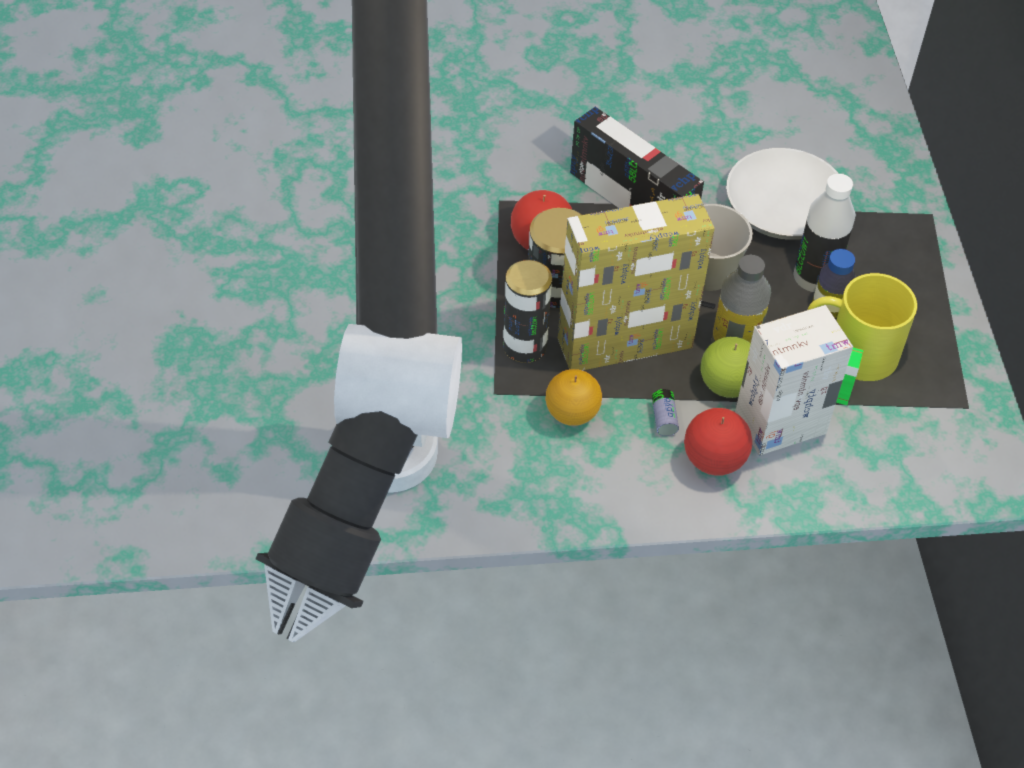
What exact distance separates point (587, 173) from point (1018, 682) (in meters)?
0.98

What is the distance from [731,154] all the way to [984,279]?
0.48 m

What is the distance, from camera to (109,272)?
2.10m

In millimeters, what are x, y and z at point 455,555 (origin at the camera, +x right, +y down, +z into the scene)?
(-63, 190, 1868)

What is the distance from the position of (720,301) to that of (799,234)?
19.5 centimetres

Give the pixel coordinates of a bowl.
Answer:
(777,189)

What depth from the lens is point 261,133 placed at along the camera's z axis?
2260 millimetres

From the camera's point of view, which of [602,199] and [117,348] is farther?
[602,199]

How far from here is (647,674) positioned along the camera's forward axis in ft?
8.85

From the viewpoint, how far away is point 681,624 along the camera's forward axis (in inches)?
108.42

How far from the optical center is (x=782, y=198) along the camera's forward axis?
2208mm

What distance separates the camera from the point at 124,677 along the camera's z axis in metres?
2.67

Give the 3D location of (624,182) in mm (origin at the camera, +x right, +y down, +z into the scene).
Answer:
(144, -257, 2151)

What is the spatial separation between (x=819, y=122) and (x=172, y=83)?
0.89 m

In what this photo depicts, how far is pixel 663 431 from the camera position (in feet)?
6.46

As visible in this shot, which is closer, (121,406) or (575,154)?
(121,406)

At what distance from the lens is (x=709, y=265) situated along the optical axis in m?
2.06

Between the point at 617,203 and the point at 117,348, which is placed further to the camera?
the point at 617,203
